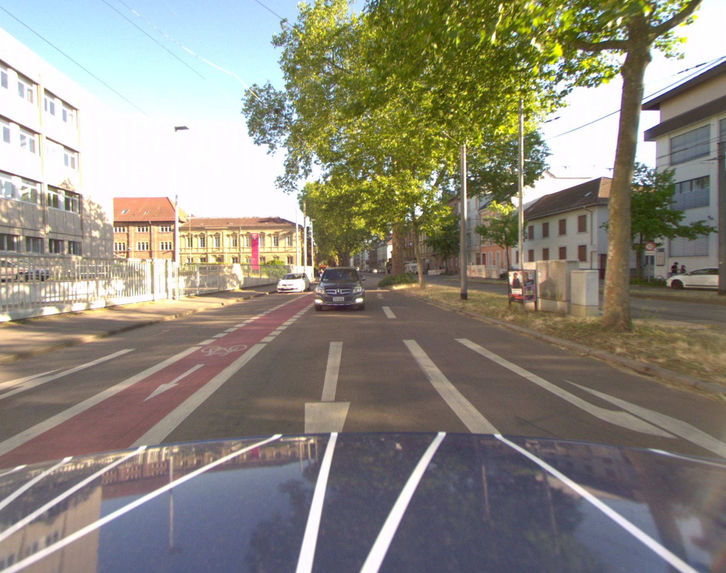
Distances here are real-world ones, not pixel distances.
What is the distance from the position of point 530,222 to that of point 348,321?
43312 millimetres

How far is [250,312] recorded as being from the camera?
1258cm

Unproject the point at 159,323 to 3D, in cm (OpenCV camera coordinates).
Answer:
(-676, 122, 998)

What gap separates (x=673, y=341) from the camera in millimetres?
6346

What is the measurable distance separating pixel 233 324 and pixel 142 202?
71414 millimetres

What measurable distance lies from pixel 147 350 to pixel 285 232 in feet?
190

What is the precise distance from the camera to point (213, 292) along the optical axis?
1921 centimetres

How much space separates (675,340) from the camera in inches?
263

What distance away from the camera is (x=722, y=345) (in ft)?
21.9

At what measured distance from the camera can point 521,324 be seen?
8.42 metres

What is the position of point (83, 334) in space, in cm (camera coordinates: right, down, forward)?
(-751, 129, 790)

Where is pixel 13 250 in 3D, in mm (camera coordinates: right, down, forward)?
(-33304, -3373, 27190)

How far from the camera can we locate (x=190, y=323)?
10.2 m

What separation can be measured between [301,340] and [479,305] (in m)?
8.04

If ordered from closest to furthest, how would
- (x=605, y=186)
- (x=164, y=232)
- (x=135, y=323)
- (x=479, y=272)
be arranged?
(x=135, y=323) < (x=605, y=186) < (x=479, y=272) < (x=164, y=232)

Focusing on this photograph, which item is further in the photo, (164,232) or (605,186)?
(164,232)

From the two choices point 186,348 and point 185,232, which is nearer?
point 186,348

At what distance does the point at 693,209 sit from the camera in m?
27.0

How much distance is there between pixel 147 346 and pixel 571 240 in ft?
141

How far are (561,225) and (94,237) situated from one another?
5484 centimetres

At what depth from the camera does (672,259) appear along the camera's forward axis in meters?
28.4

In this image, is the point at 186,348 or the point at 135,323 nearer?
the point at 186,348

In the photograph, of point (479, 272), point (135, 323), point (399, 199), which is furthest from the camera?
point (479, 272)
